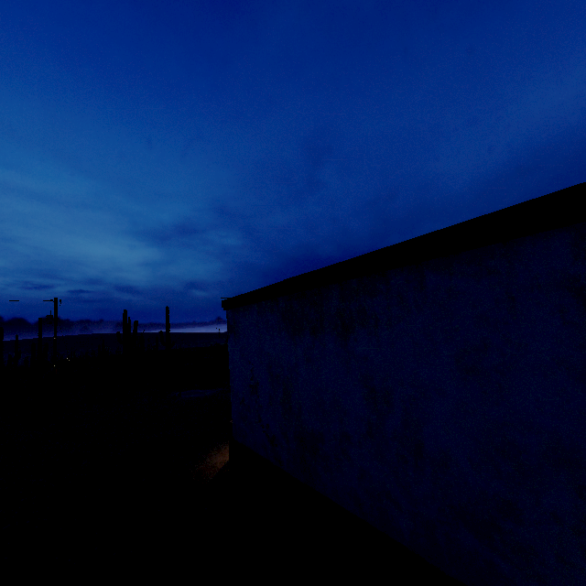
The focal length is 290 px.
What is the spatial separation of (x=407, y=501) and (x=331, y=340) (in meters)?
2.08

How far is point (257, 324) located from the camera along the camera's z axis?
6.21 meters

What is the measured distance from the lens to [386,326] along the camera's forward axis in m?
3.55

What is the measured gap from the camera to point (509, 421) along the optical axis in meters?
2.52

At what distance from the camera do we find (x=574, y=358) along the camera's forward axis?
2188mm

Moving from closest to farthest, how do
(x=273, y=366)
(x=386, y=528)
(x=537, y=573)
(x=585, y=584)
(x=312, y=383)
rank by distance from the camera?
1. (x=585, y=584)
2. (x=537, y=573)
3. (x=386, y=528)
4. (x=312, y=383)
5. (x=273, y=366)

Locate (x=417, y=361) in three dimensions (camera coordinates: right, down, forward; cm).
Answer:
(137, 75, 323)

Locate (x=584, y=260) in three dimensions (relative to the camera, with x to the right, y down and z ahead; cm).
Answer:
(213, -24, 214)

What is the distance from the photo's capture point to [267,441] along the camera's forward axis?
5.86 meters

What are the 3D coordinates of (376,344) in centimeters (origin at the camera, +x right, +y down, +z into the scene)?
(105, 65, 367)

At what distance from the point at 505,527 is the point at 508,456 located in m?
0.63

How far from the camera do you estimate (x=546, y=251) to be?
2322 millimetres

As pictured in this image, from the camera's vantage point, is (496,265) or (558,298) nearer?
(558,298)

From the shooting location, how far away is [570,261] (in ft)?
7.23

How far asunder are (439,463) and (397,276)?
2.02m

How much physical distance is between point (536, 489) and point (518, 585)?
0.88 meters

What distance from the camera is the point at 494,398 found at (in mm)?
2613

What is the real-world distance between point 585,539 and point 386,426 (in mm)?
1738

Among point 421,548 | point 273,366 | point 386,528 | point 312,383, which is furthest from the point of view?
point 273,366

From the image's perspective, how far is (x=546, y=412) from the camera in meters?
2.32

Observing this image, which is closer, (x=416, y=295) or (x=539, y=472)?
(x=539, y=472)

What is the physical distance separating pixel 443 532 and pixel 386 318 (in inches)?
88.3

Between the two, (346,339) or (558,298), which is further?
(346,339)
